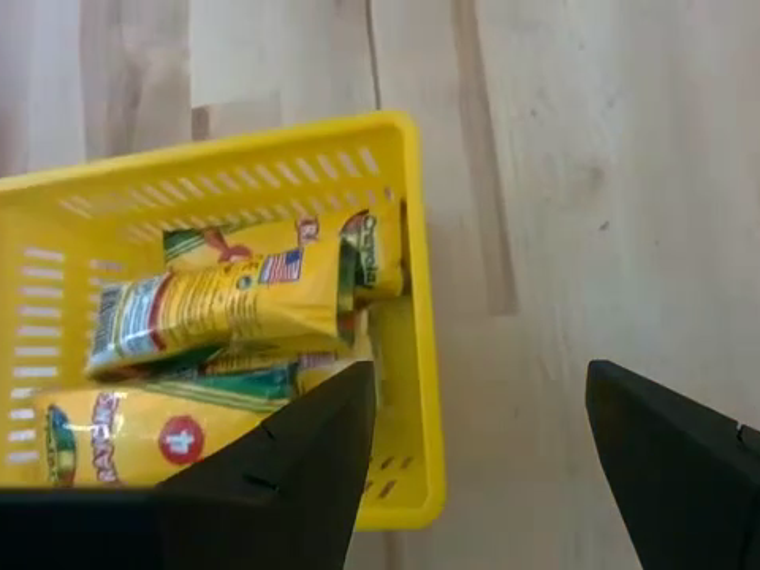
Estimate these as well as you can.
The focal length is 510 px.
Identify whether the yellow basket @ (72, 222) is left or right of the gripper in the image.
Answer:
left
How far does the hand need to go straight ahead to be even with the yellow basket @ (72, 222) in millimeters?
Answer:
87 mm
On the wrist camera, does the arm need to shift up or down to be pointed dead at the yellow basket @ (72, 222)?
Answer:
up
